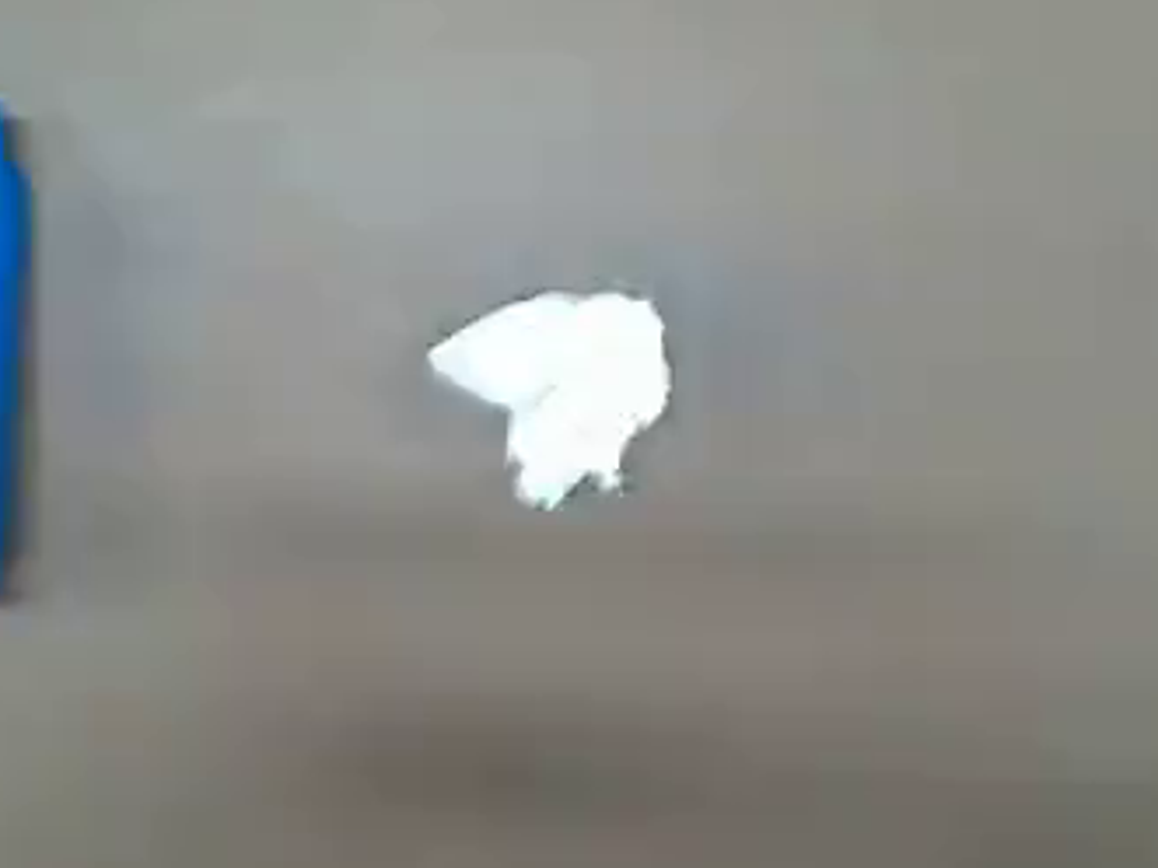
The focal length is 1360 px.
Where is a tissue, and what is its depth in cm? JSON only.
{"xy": [554, 400], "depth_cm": 51.4}
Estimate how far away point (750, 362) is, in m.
0.517
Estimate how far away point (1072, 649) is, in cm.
53.8
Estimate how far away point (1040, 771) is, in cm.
54.6
